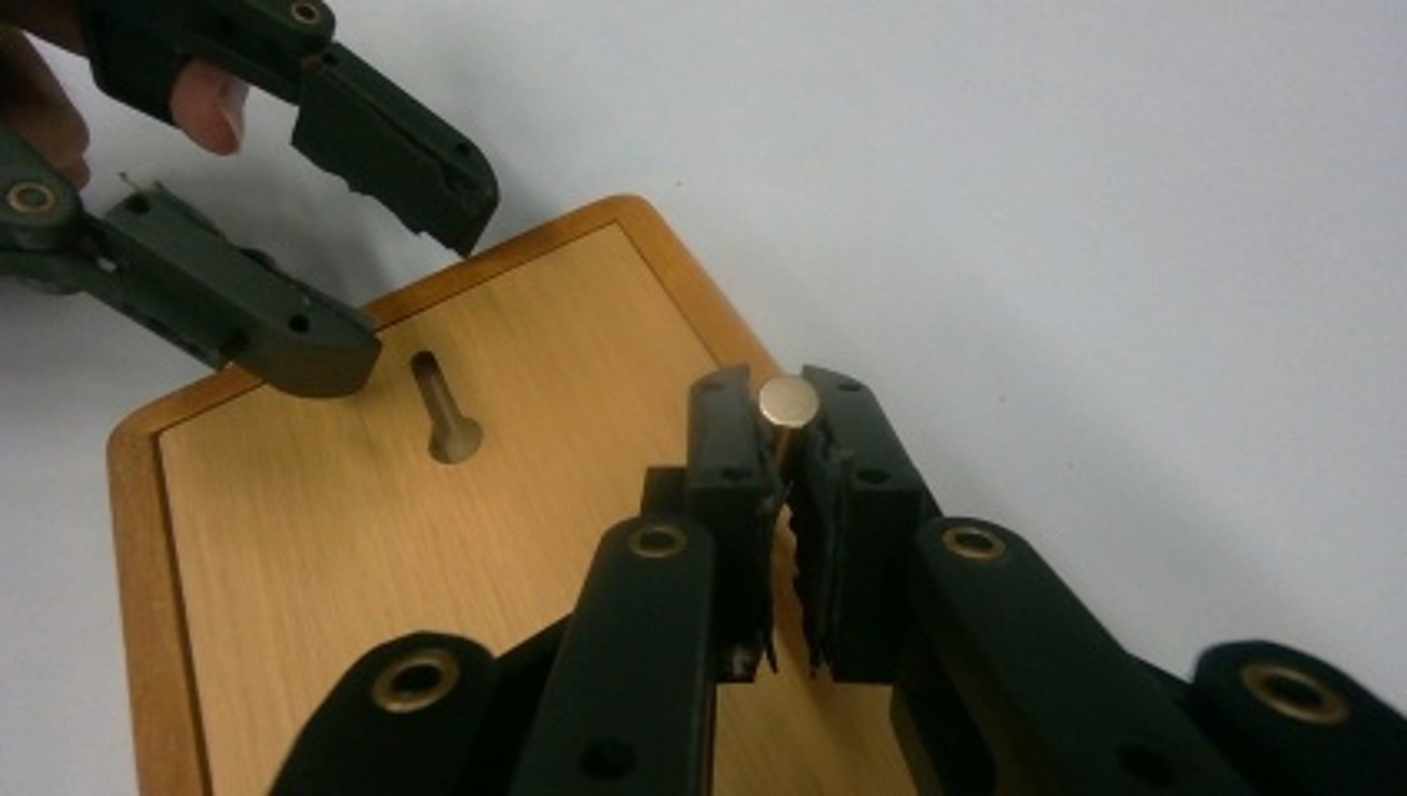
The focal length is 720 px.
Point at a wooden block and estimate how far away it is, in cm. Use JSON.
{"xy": [313, 542], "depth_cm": 13.1}
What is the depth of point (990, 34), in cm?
22.1
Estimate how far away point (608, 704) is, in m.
0.049
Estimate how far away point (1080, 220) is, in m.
0.179
